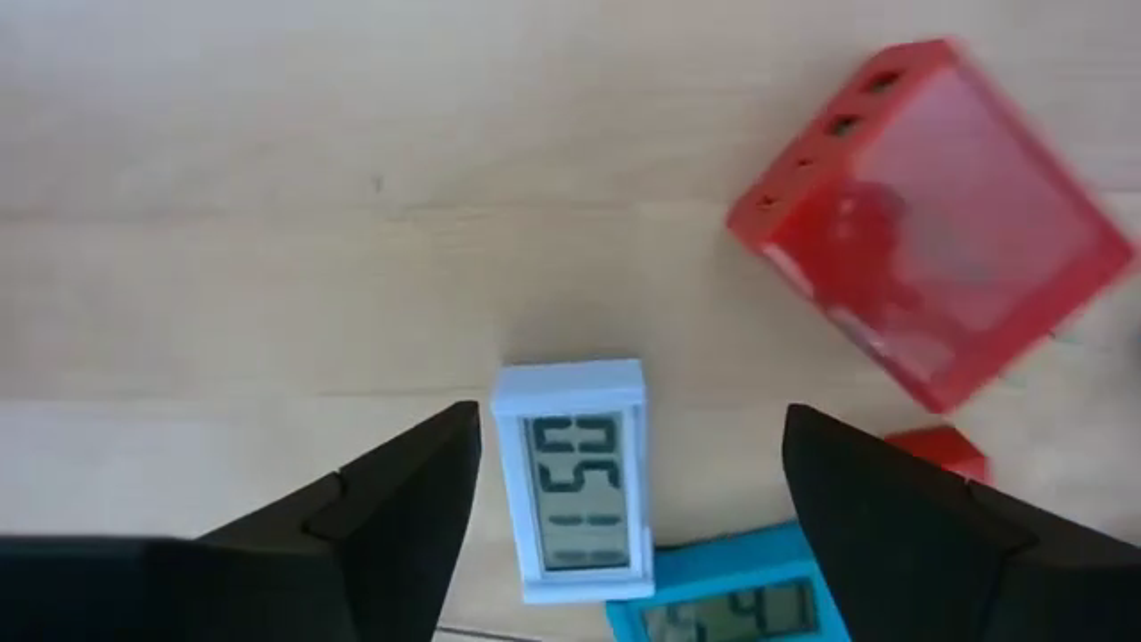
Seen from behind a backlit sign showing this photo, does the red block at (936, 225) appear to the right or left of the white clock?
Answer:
Left
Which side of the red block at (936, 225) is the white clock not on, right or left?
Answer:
Right
